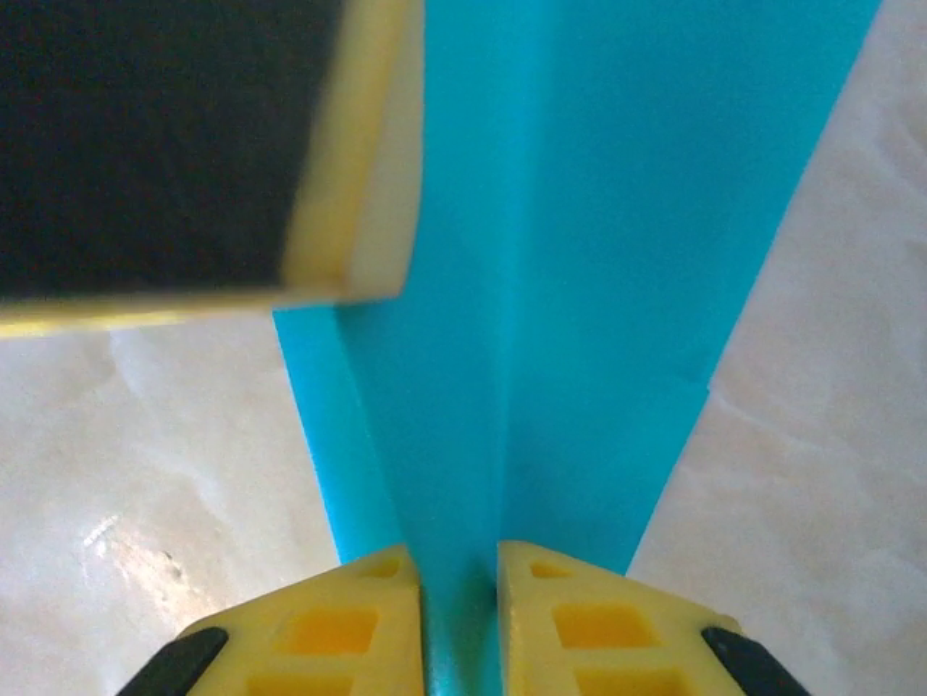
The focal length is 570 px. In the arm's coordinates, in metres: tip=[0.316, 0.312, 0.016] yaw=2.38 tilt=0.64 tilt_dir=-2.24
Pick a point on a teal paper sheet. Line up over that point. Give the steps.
Teal paper sheet: at (619, 145)
Where the gripper would land: (468, 568)
Gap right in the picture ≈ 0.029 m
Gap up in the picture ≈ 0.074 m
Picture right, in the arm's axes = (cos(yaw), sin(yaw)) = (cos(2.38), sin(2.38)) = (-0.724, 0.690)
Picture up, in the arm's axes = (-sin(yaw), cos(yaw)) = (-0.690, -0.724)
Move = gap right × picture right + gap up × picture up = 0.029 × (-0.724, 0.690) + 0.074 × (-0.690, -0.724) = (-0.072, -0.034) m
Target = tip + move = (0.316, 0.312) + (-0.072, -0.034) = (0.244, 0.278) m
Length of the move = √((-0.072)² + (-0.034)²) = 0.080 m
Lined up before moving (within 0.02 m)? 0.080 ≥ 0.02, so no
